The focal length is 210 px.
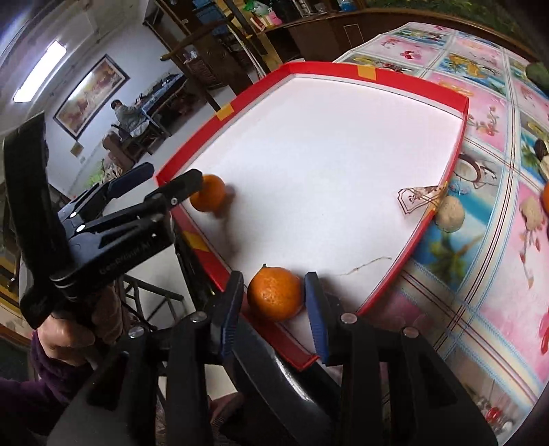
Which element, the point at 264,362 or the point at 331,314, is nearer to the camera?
the point at 331,314

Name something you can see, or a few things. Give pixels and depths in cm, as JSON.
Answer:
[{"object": "paper scrap", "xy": [422, 198], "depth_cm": 10.7}]

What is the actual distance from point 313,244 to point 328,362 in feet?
0.290

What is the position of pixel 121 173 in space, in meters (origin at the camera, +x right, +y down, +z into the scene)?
(-2.973, -1.045, 3.306)

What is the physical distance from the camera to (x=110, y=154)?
306.1 cm

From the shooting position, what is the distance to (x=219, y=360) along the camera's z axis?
2.42 inches

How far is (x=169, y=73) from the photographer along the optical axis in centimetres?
338.6

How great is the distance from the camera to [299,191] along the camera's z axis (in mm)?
168

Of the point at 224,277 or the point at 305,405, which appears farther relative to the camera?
the point at 224,277

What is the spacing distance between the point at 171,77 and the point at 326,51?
126.21 inches

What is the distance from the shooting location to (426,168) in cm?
12.7

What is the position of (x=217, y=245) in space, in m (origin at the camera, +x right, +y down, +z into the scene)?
(-0.048, 0.017, 0.180)

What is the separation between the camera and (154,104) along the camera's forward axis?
8.714ft

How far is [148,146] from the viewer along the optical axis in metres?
3.210

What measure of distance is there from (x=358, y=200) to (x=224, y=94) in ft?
11.271

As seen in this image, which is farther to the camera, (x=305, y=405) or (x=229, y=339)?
(x=305, y=405)

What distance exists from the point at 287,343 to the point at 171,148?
313.0 centimetres

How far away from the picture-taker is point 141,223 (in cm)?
9.6
